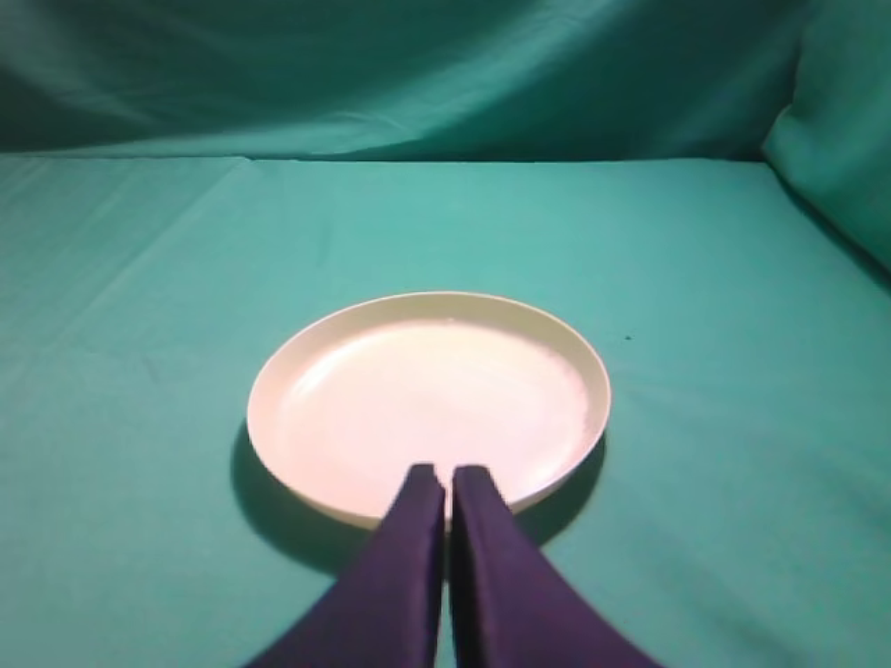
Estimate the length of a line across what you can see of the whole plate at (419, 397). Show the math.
Physical size: about 17.7 cm
Edges: (248, 425), (609, 387)
Size in the image = sqrt((609 - 248)^2 + (425 - 387)^2) = 363 px
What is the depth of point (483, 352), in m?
0.40
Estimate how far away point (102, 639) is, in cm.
26.1
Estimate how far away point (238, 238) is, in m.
0.55
